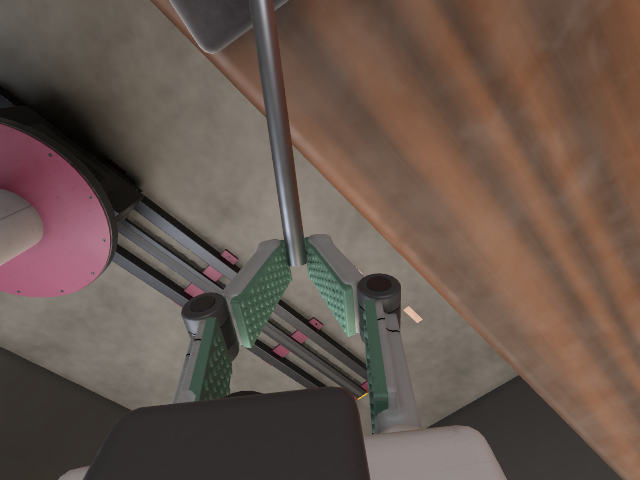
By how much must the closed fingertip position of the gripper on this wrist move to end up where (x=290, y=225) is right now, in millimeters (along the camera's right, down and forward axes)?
(-3, -20, -7)

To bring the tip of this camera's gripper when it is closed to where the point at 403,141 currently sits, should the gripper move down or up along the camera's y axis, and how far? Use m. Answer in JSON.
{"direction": "up", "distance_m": 0.082}

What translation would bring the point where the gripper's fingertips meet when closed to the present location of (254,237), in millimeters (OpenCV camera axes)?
(-219, -22, 951)

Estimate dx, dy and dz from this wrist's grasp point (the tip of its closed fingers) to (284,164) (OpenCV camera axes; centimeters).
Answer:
(-0.5, -4.8, -1.4)

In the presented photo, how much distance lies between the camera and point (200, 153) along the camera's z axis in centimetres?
97.2

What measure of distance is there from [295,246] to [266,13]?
0.099 m

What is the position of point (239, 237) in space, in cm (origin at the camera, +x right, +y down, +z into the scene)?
(-28.3, -0.9, 110.6)

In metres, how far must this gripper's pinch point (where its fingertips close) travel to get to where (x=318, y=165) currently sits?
0.098

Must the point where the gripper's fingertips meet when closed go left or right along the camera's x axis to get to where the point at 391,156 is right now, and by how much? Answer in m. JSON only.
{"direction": "right", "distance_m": 0.062}

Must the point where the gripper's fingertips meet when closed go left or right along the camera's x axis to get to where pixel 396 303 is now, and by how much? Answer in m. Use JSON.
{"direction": "right", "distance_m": 0.039}

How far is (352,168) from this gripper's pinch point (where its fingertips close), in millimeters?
100

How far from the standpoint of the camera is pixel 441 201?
0.789 ft

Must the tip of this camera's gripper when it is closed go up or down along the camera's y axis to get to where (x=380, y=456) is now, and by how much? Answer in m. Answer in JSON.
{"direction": "down", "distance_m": 0.022}

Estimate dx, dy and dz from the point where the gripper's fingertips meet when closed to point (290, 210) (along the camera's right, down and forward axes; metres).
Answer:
(-0.003, -0.027, -0.009)

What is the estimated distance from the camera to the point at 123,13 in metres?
0.807

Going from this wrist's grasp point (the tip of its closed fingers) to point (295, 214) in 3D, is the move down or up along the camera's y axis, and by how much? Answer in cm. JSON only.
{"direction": "up", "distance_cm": 2.5}

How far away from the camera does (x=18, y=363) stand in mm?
1282

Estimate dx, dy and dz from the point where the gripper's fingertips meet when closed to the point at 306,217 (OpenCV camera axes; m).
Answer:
(-0.035, -0.091, 0.926)
